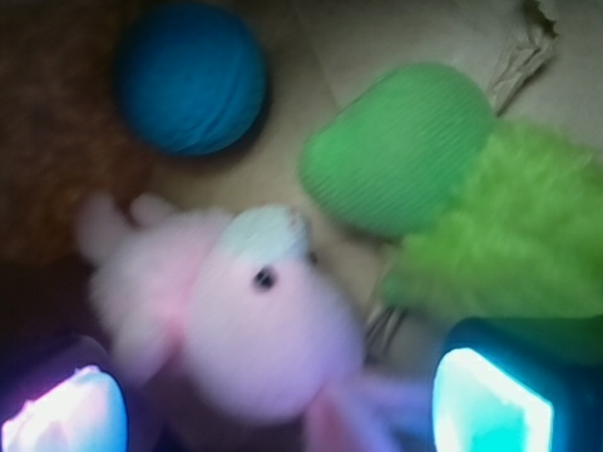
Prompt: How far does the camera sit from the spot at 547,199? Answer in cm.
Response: 7 cm

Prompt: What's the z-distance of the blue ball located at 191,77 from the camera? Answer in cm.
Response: 10 cm

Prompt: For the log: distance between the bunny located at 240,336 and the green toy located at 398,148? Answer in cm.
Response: 4 cm

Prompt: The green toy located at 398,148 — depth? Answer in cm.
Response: 7 cm

